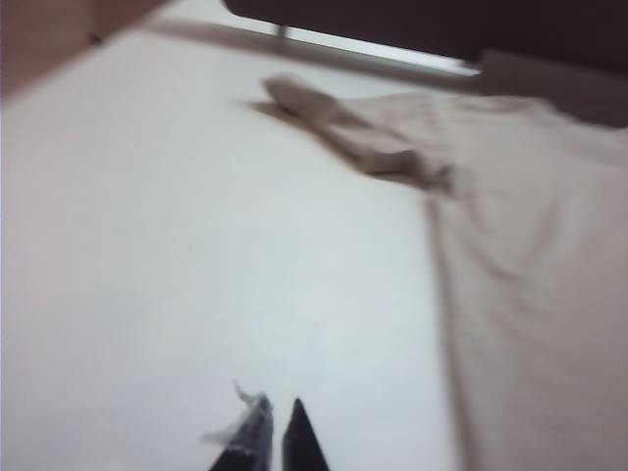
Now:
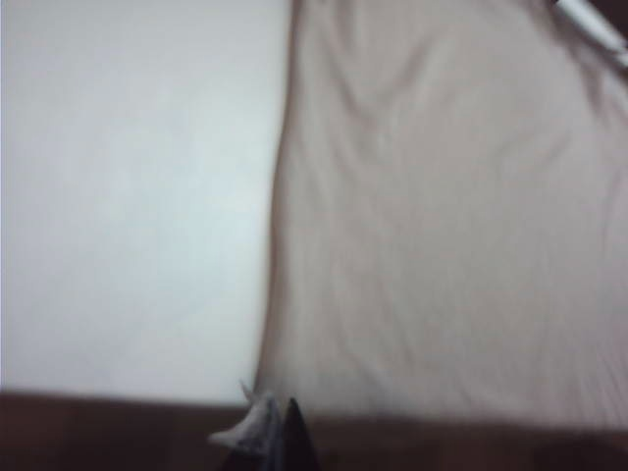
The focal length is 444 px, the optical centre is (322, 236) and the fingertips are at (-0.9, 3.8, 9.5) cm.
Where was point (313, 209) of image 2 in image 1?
[487, 368]
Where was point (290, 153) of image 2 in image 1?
[456, 325]
